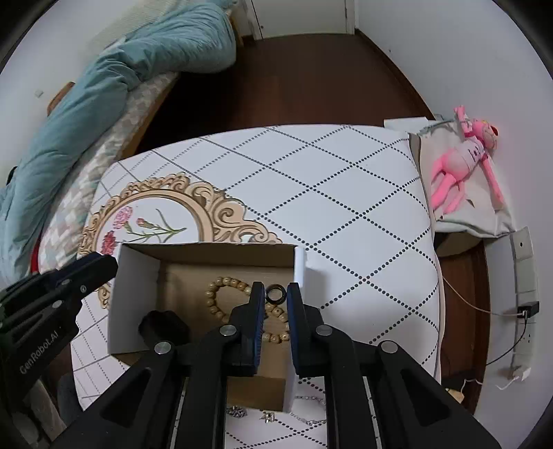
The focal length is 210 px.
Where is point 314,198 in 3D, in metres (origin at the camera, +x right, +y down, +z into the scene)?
(0.043, -0.039, 0.226)

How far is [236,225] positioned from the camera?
232 mm

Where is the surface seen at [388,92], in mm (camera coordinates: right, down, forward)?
(616, -775, 843)

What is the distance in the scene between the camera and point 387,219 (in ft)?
0.665

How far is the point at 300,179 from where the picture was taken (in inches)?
9.32

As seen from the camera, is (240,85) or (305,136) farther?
(240,85)

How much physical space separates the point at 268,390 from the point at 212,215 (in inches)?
7.60

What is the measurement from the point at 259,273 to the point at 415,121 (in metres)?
0.660

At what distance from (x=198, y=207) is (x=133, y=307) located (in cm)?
14.2

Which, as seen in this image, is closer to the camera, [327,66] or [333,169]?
[333,169]

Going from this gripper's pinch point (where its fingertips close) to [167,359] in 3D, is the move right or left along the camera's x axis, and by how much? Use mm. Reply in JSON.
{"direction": "left", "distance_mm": 36}

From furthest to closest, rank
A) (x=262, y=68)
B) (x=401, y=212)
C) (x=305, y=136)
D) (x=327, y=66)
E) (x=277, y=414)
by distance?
(x=262, y=68) > (x=327, y=66) > (x=305, y=136) > (x=401, y=212) > (x=277, y=414)

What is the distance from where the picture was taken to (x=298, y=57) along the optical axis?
107.8cm

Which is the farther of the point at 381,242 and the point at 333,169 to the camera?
the point at 333,169

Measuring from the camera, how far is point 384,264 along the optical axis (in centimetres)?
18.9

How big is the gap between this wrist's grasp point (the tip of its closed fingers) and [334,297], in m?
0.085

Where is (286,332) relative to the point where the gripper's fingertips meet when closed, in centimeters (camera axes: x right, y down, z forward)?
(0.9, 5.2, 5.1)

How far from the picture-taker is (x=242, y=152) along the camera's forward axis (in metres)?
0.266

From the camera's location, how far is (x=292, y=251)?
0.502 ft

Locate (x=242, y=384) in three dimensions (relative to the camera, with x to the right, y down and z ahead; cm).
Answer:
(-2.8, 12.9, 14.9)

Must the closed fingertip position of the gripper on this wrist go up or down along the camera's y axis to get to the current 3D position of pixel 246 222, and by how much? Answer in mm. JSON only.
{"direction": "up", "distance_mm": 50}

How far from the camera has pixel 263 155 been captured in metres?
0.258

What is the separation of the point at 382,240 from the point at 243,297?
0.495 ft

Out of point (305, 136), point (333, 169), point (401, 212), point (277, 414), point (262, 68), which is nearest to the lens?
point (277, 414)

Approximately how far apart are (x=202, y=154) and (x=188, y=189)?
0.192 feet

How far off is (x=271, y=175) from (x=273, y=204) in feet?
0.128

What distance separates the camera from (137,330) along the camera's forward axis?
17.8cm
